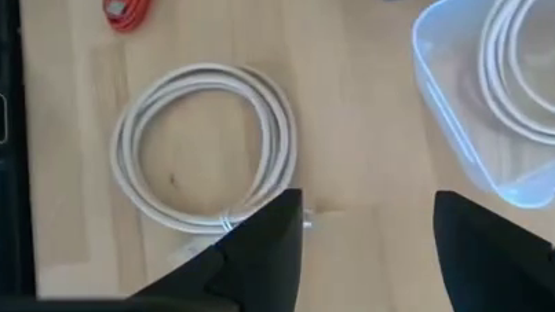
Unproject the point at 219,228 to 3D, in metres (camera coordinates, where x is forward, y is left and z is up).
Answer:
(0.344, 0.042, -0.054)

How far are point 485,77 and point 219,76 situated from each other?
0.664ft

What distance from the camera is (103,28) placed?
0.405m

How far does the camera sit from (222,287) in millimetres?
64

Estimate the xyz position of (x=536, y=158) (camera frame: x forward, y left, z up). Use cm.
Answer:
(32.1, -19.7, -0.3)

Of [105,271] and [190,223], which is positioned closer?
[190,223]

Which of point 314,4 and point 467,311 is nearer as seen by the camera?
point 467,311

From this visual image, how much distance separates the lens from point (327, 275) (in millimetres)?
346

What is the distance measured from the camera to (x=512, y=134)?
0.326 metres

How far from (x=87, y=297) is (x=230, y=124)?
0.179 meters

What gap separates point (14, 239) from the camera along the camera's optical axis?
0.396 meters

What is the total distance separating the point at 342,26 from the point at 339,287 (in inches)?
8.18

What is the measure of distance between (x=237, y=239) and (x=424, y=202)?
0.931ft

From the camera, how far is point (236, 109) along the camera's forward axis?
373 mm

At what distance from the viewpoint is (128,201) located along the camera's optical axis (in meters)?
0.385

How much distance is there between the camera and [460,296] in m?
0.089

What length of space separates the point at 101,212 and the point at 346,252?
0.203 meters

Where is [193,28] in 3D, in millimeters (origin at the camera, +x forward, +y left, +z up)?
(387, 71, 109)

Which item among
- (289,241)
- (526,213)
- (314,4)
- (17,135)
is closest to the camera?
(289,241)

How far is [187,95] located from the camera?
1.255 ft

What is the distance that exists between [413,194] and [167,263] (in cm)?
20.2

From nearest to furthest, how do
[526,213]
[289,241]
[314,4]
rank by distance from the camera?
1. [289,241]
2. [526,213]
3. [314,4]

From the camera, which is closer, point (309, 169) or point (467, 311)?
point (467, 311)
